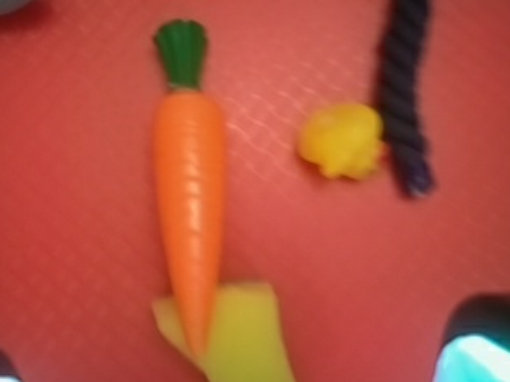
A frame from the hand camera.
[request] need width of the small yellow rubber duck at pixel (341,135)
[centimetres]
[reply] 3.1 centimetres
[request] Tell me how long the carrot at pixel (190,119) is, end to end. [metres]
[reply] 0.127 metres
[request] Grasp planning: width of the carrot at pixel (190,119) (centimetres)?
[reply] 2.4 centimetres
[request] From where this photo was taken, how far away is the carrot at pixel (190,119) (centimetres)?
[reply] 20.1 centimetres
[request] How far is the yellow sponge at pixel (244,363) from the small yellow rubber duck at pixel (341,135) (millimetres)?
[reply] 90 millimetres
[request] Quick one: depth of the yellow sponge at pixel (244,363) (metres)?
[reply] 0.189 metres
